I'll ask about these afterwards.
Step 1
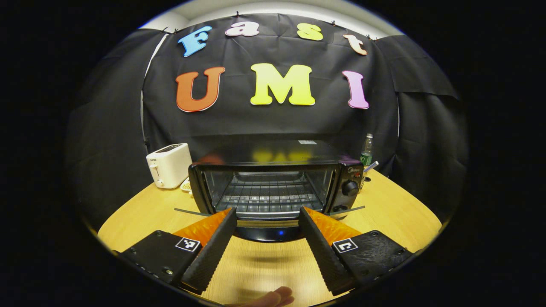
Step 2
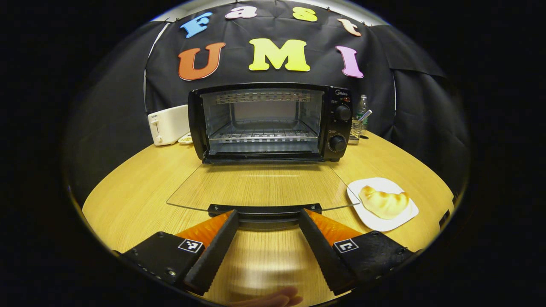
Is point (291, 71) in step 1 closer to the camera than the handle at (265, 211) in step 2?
no
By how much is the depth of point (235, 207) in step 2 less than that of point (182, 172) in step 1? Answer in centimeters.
31.2 centimeters
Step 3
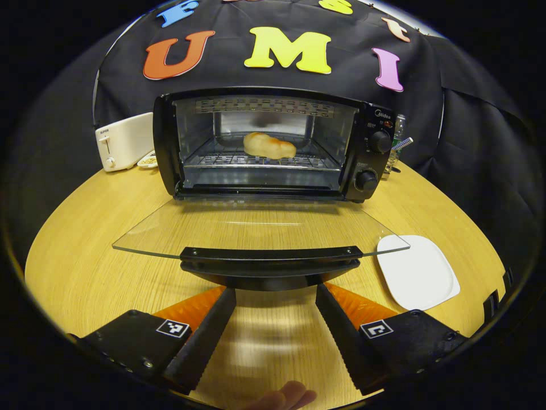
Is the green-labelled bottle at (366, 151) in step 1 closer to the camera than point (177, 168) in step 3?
no
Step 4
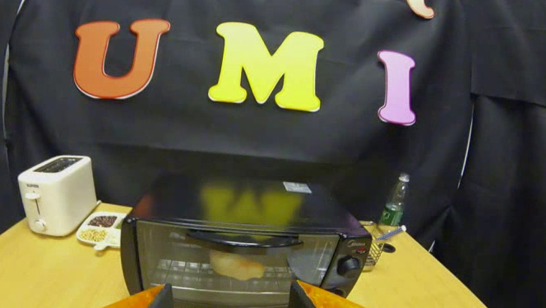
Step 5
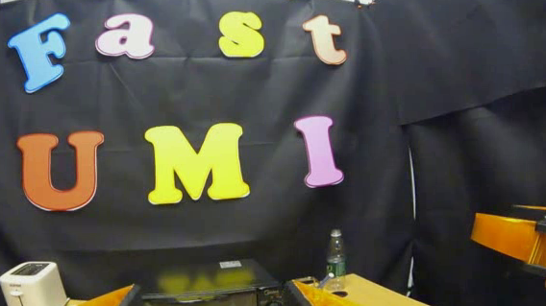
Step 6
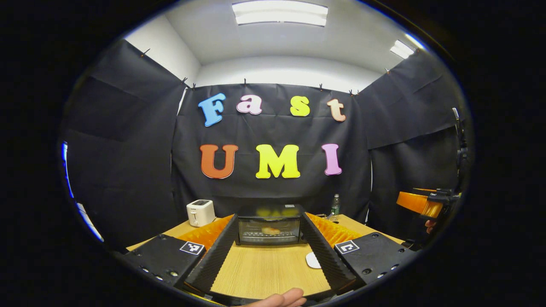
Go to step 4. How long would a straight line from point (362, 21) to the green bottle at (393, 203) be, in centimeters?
about 67.0 centimeters
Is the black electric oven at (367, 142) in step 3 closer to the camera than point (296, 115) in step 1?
yes
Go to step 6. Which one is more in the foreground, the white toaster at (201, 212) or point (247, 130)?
the white toaster at (201, 212)
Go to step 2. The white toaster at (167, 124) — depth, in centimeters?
about 37.9 centimeters
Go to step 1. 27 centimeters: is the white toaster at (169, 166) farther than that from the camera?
yes
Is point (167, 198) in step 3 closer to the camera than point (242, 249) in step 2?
no
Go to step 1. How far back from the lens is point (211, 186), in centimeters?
about 24.3 centimeters
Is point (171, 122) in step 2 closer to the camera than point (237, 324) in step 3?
no
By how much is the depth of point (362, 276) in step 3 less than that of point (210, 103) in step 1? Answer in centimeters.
42.3 centimeters
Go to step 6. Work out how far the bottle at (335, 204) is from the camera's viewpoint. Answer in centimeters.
about 73.0 centimeters
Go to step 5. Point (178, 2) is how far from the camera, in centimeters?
about 106.9 centimeters
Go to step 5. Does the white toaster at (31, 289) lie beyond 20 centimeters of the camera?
yes
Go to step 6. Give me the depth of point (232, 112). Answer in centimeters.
about 105.4 centimeters
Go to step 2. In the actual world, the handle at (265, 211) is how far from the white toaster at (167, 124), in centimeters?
about 48.2 centimeters
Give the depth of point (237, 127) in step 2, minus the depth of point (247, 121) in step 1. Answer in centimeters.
-20.2 centimeters
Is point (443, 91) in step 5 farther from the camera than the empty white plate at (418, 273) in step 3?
yes
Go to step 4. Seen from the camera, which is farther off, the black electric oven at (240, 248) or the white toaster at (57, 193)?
the white toaster
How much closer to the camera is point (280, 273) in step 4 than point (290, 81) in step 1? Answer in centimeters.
27.8 centimeters
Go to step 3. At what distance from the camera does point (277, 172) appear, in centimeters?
about 26.3 centimeters
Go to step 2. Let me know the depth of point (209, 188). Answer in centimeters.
about 21.4 centimeters
